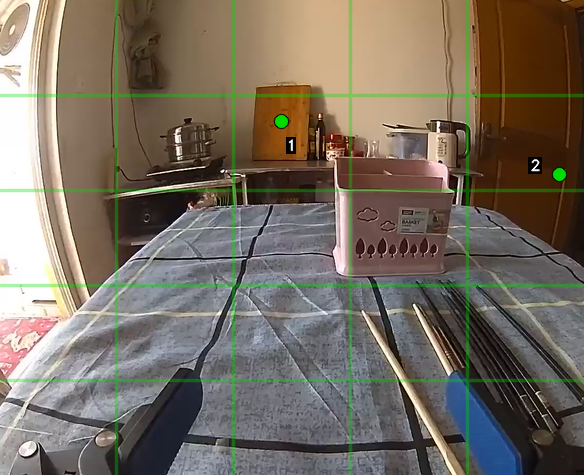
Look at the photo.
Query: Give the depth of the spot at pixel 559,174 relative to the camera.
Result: roughly 1.3 m
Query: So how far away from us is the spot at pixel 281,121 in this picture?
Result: roughly 1.7 m
